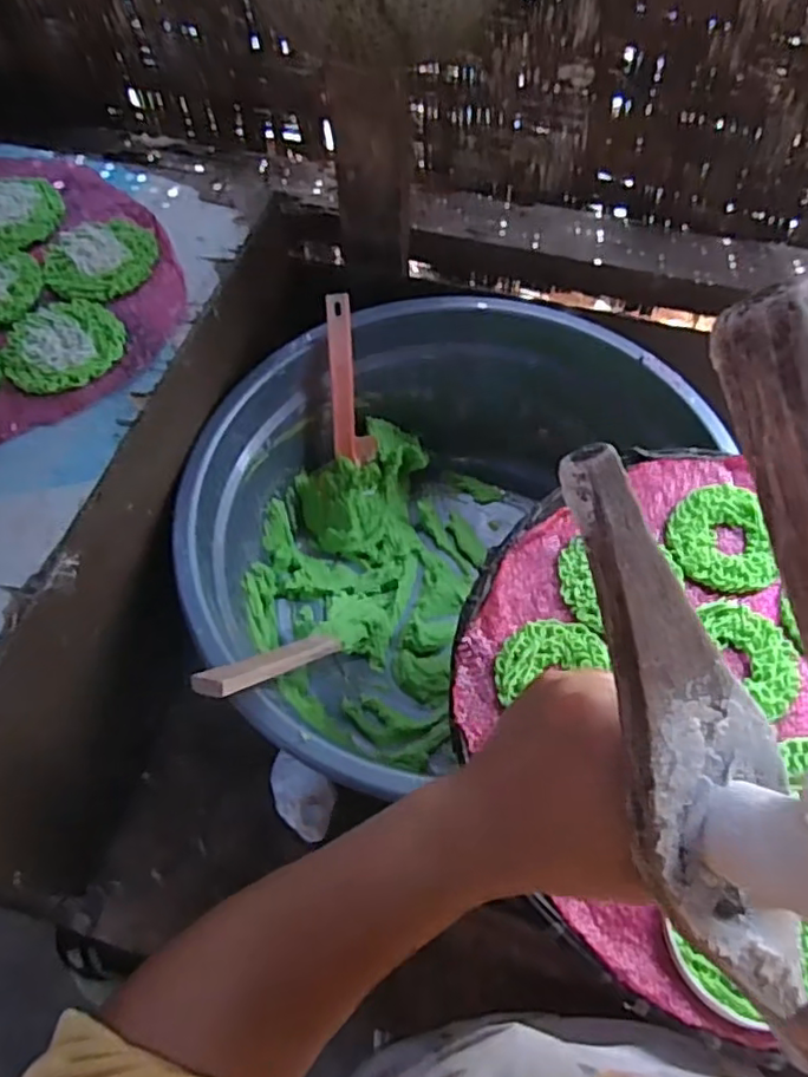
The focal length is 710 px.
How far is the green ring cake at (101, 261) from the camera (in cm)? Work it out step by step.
Endpoints: (43, 260), (160, 260)
Real span ≈ 8.7 cm
Span in pixels = 160 - 43 = 117 px
Depth = focal length · real span / span in pixels = 710 · 8.7 / 117 = 52.8 cm
